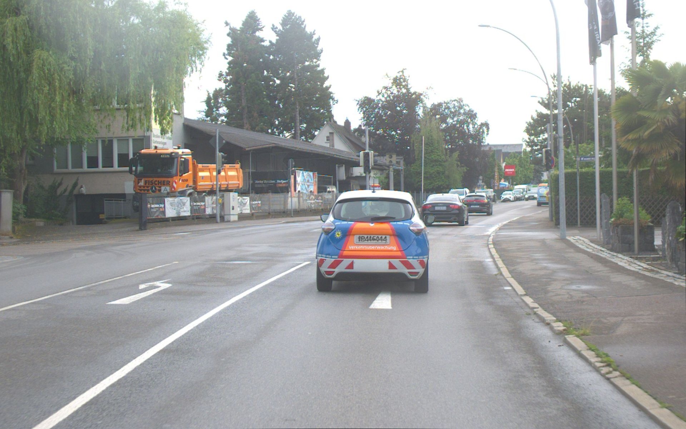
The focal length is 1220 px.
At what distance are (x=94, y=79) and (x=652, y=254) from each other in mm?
27550

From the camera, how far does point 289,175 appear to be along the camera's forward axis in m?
73.7

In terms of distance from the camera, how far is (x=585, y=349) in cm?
1143

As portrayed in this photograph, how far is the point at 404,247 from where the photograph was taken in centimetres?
1759

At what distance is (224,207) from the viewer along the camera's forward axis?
5626 centimetres

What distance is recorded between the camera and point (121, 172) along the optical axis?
6384cm

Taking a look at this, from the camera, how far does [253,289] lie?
59.0ft

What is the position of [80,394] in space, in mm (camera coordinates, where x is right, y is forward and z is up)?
(-1873, 8823, -1320)

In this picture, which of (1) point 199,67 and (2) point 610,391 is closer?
(2) point 610,391

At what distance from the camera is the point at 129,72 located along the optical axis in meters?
48.5

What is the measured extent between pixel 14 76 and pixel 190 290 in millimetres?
29694

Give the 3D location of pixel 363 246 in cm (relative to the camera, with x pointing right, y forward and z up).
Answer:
(33, 1760, -52)

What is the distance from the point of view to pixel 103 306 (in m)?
15.2

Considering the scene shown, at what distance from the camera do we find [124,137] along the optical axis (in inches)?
2508

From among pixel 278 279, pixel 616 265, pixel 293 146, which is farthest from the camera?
pixel 293 146

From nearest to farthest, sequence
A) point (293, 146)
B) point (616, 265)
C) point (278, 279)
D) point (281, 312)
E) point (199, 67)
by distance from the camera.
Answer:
point (281, 312), point (278, 279), point (616, 265), point (199, 67), point (293, 146)

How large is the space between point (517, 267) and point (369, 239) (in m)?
6.05

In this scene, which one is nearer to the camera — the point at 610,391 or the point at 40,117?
the point at 610,391

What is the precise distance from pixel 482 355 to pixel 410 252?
248 inches

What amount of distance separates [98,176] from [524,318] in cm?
5202

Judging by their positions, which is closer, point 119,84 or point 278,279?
point 278,279

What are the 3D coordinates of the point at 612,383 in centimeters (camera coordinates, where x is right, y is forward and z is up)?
(213, 958, -134)

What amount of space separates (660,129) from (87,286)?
11.3m
